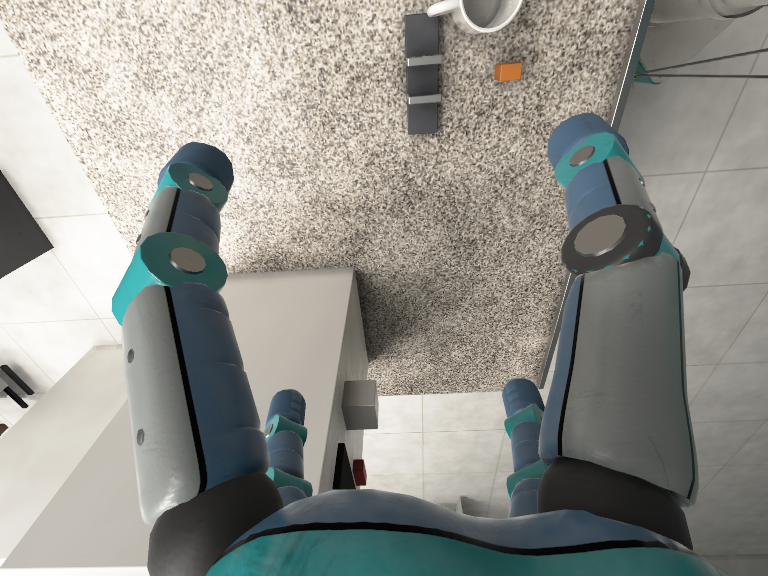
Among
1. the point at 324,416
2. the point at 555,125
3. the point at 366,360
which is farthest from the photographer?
the point at 366,360

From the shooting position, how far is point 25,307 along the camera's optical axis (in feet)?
6.15

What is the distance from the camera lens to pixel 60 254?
1.68 metres

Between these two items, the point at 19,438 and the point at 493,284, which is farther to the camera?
the point at 19,438

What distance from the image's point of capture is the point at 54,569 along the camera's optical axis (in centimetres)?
32.2

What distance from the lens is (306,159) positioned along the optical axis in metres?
0.61

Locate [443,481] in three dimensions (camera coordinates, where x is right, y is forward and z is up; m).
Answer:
(0.507, 2.905, -1.649)

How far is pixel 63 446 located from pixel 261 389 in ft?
5.49

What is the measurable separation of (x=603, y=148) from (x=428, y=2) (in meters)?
0.56

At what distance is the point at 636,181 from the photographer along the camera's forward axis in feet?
0.22

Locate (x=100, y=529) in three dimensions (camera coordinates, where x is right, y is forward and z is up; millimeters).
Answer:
(-288, 346, -245)

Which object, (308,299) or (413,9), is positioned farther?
(308,299)

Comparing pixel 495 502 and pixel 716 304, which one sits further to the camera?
pixel 495 502

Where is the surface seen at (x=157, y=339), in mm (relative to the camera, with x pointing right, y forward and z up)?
(-33, 50, -8)

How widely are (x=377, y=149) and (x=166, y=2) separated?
0.36 meters

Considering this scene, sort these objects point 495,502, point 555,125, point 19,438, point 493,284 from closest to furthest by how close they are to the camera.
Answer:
point 555,125 < point 493,284 < point 19,438 < point 495,502

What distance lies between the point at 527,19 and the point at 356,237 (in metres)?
0.44

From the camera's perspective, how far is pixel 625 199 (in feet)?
0.20

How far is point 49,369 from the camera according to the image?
215.7cm

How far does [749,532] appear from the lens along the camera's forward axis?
3422mm

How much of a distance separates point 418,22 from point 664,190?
1524 mm

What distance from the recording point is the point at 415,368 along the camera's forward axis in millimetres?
920

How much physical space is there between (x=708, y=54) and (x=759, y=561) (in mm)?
5376
